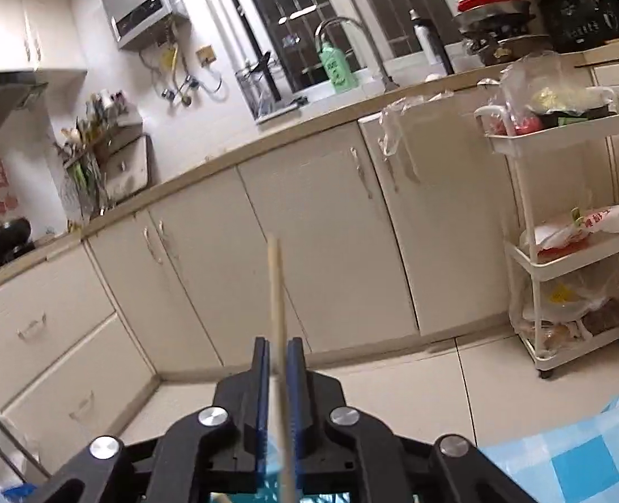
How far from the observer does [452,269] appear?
3.146 feet

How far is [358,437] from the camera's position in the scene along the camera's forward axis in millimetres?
73

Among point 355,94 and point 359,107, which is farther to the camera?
point 355,94

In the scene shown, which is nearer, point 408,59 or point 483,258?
point 483,258

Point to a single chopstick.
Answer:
(280, 339)

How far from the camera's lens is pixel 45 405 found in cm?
83.3

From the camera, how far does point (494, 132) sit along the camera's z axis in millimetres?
687

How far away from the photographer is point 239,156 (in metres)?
0.990

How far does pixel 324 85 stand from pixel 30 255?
4.592 ft

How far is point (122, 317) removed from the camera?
1303 millimetres

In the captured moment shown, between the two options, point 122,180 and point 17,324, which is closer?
point 17,324

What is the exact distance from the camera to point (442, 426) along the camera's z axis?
30.56 inches

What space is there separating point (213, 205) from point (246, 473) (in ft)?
3.461

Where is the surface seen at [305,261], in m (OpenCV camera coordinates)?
(-0.012, 0.030, 1.064)

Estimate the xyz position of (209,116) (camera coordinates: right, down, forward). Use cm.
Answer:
(-45.9, -64.3, 151.2)

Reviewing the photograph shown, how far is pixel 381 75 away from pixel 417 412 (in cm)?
117.4

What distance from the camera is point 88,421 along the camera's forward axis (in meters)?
0.980

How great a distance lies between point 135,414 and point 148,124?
1.398m
